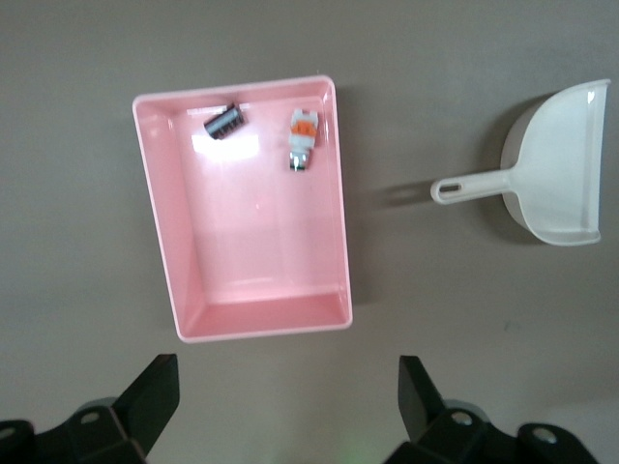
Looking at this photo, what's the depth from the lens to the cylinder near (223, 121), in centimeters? 51.8 cm
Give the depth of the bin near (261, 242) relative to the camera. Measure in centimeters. 58.3 cm
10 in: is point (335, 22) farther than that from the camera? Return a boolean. true
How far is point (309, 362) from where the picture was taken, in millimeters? 630 mm
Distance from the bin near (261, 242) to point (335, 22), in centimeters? 33.1 cm
